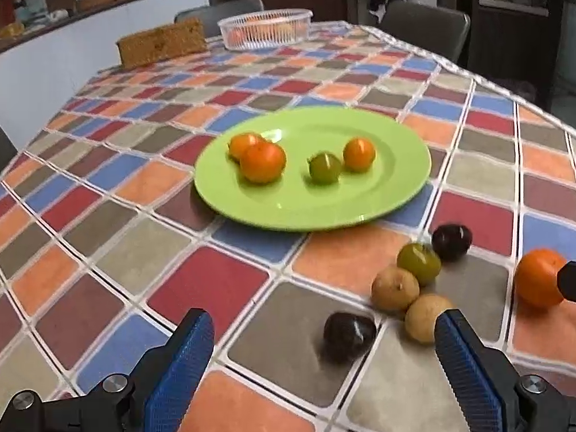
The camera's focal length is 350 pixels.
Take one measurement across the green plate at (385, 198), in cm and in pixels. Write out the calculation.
True span ~ 21.3 cm
Edge pixels: (193, 177), (431, 161)
Span in pixels = sqrt((431 - 193)**2 + (177 - 161)**2) = 239 px
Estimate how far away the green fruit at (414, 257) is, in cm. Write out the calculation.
True span ~ 2.8 cm
Edge pixels: (402, 247), (436, 276)
Span in pixels = sqrt((436 - 402)**2 + (276 - 247)**2) = 45 px
Depth = focal length * true span / span in pixels = 350 * 2.8 / 45 = 21.8 cm
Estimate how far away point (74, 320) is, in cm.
20.2
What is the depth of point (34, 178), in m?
0.379
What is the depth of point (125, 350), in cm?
18.7
